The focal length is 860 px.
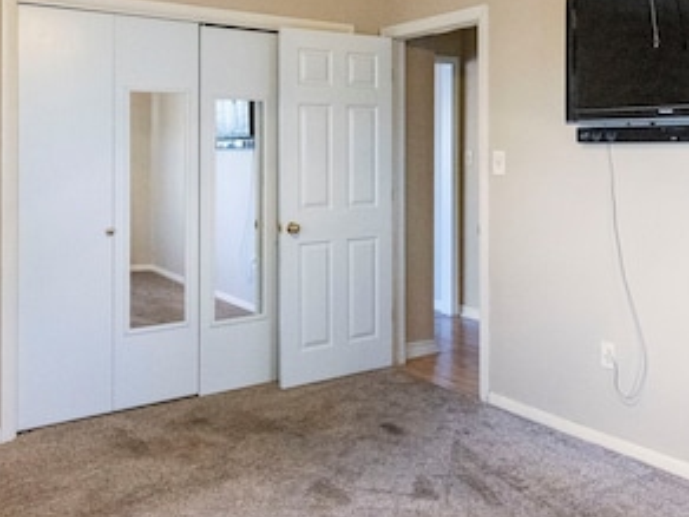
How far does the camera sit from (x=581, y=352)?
13.2 feet

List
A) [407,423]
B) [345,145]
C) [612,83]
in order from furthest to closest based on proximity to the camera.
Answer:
[345,145], [407,423], [612,83]

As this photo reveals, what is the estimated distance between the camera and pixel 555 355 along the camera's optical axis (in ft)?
13.7

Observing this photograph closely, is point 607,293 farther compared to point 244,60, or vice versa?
point 244,60

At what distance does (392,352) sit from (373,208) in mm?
933

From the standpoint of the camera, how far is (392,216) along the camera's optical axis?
539 centimetres

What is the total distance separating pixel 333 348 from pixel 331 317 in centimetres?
19

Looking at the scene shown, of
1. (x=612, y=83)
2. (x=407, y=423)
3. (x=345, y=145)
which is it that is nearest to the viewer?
(x=612, y=83)

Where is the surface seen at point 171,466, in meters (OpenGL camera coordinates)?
(-0.75, -0.90, -3.71)

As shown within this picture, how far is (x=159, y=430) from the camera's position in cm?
419

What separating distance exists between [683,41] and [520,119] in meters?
1.11

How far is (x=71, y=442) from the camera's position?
4.03 m

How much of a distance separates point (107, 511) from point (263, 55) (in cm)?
272

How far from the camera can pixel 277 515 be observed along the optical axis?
3160mm

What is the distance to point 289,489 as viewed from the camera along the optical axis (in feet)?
11.2

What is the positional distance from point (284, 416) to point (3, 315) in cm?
143

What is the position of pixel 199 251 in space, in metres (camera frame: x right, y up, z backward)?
(-0.79, 0.03, -4.78)

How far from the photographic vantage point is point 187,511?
10.6 feet

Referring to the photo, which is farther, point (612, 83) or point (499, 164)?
point (499, 164)

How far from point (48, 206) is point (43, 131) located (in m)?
0.35

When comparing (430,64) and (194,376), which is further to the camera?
(430,64)

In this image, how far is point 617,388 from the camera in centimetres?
384

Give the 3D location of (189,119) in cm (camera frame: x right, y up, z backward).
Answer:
(-82, 73, -468)
